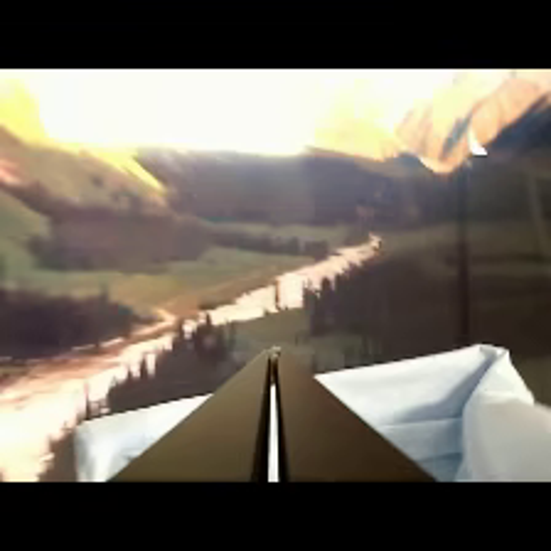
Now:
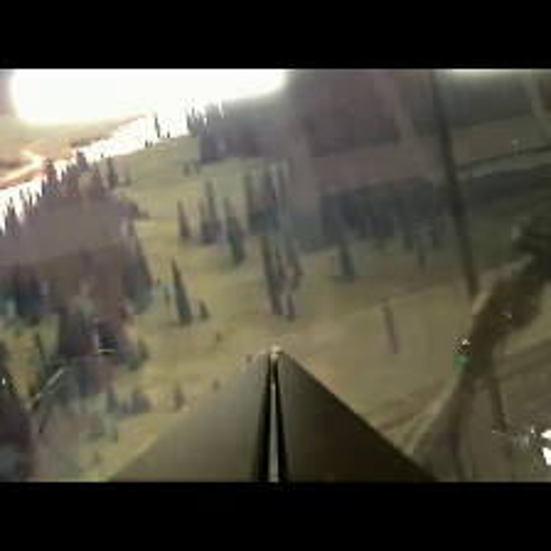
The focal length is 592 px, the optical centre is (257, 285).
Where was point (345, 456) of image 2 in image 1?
on the gripper
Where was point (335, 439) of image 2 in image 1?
on the gripper
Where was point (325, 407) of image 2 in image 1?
on the gripper
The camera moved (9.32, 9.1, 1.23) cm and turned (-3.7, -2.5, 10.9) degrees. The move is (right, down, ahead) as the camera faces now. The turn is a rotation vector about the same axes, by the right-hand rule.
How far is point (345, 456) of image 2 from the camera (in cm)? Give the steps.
In image 1: it moves with the camera, so can't triangulate
Depth: about 10.6 cm
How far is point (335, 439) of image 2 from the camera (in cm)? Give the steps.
In image 1: it moves with the camera, so can't triangulate
Depth: about 11.3 cm
